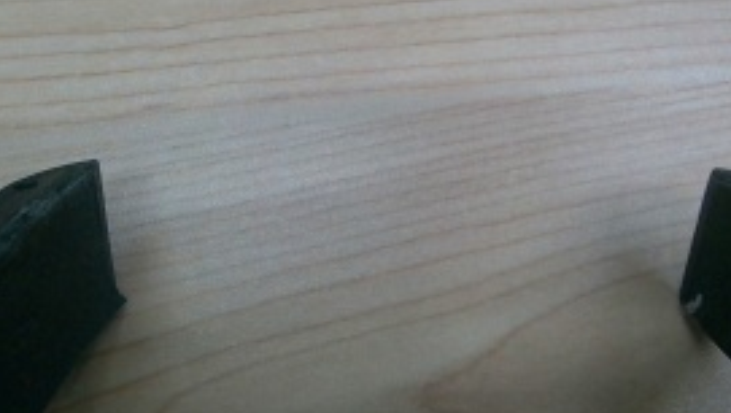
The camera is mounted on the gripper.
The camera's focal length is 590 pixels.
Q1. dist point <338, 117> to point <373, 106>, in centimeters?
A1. 0.7

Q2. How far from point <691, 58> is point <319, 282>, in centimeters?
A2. 8.8

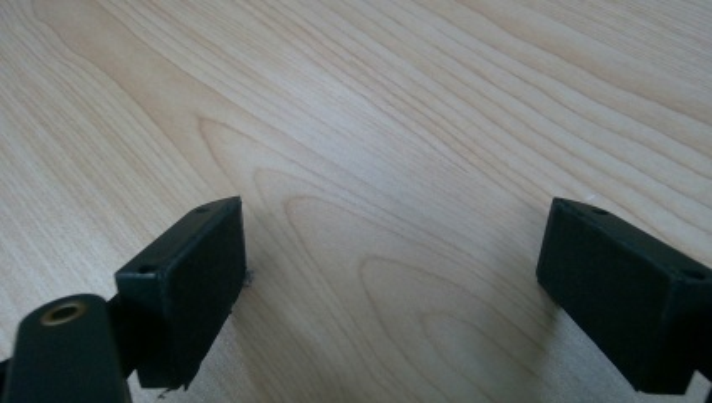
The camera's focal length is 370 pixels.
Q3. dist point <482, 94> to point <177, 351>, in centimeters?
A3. 12.3

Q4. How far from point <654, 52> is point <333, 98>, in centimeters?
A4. 12.7

